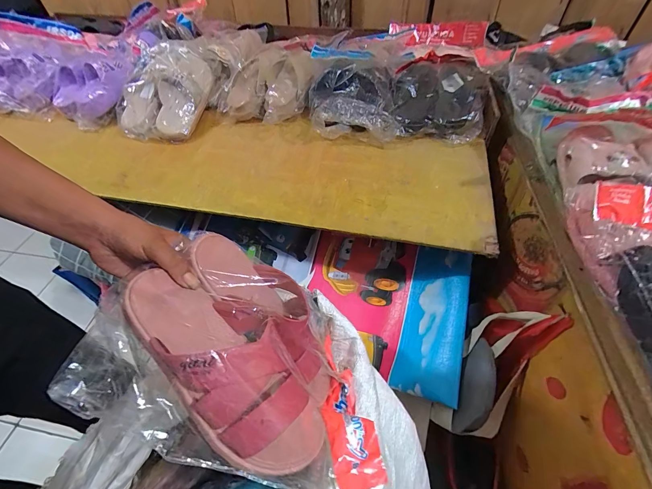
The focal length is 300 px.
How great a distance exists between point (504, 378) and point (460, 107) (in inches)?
19.95

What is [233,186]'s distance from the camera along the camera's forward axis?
59.0 centimetres

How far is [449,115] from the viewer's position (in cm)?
60.6

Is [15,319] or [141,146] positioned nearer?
[15,319]

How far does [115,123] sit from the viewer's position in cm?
71.5

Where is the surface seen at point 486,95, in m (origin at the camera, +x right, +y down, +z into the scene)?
(0.352, -0.327, 0.659)

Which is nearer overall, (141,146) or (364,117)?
(364,117)

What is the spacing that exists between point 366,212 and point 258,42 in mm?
596

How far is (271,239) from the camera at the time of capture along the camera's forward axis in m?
0.659

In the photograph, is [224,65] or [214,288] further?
[224,65]

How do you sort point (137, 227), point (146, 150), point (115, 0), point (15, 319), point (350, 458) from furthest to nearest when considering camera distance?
1. point (115, 0)
2. point (146, 150)
3. point (15, 319)
4. point (137, 227)
5. point (350, 458)

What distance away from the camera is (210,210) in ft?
1.815

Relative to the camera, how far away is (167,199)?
572 mm

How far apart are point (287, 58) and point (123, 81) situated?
0.387 meters

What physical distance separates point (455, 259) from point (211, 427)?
1.639ft

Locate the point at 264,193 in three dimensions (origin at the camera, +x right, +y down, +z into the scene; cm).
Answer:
(-11.7, -9.8, 57.6)

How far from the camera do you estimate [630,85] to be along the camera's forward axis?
0.605 metres

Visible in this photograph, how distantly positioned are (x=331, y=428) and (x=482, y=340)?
333 mm

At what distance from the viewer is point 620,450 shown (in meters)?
0.310

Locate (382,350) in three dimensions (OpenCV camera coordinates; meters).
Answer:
(0.114, 0.214, 0.606)

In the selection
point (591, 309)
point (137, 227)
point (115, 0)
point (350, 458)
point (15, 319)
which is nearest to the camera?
point (350, 458)

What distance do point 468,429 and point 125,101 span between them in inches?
37.69

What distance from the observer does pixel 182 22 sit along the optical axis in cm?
83.7
